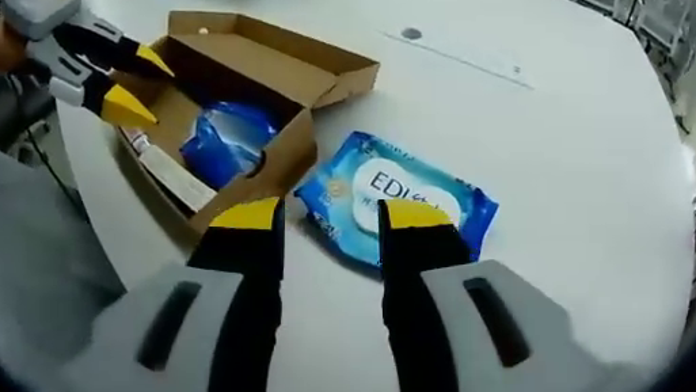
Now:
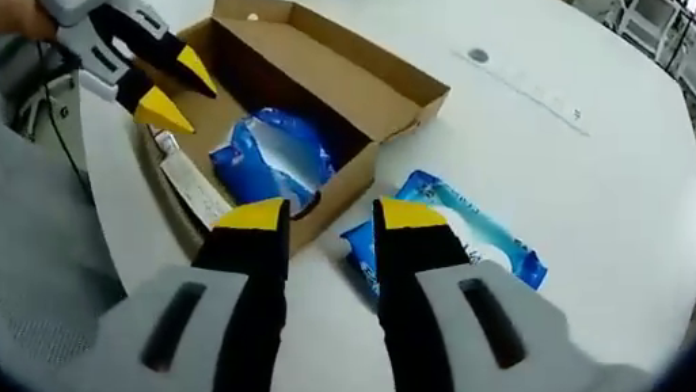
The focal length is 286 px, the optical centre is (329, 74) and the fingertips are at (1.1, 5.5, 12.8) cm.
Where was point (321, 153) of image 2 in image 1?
[269, 129]
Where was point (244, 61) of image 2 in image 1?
[199, 68]
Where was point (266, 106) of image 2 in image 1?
[221, 101]
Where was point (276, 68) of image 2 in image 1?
[226, 68]
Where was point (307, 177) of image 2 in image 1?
[258, 147]
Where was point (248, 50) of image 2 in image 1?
[202, 57]
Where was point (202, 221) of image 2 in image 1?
[178, 197]
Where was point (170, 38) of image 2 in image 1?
[126, 41]
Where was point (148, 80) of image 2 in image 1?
[110, 81]
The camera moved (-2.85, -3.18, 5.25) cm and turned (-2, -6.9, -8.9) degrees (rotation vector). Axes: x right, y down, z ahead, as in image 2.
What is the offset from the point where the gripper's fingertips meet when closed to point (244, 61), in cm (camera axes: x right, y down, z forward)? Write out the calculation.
Match in image 1: (199, 68)
Lens distortion: too large to triangulate
Depth: about 34.0 cm
Right of the camera: about -10.4 cm
Down from the camera: about -1.6 cm
Offset = (right, down, depth) - fingertips = (-10.4, -1.6, 34.0) - (1.1, 5.5, 12.8) = (-11.5, -7.1, 21.2) cm
Is that point where the fingertips would close? no
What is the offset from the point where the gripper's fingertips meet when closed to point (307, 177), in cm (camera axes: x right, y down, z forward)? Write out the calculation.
Match in image 1: (258, 147)
Lens distortion: small
Without the rotation = (258, 147) rotated by (2, 6.9, 8.9) degrees = (285, 126)
Disparity in y = 126 - 177 = -51 px
Pixels from centre = 126 - 74 = 52 px
Depth = (focal length * move down - pixels from centre * move ahead) / disparity = (286 * (-3.18) - 52 * 5.25) / (-51) = (-909.48 - 273) / (-51) = -1182.48 / (-51) = 23.2 cm
Right of the camera: about -1.9 cm
Down from the camera: about 8.6 cm
Offset = (right, down, depth) - fingertips = (-1.9, 8.6, 23.2) - (1.1, 5.5, 12.8) = (-3.0, 3.1, 10.4) cm
Is that point where the fingertips would close? no
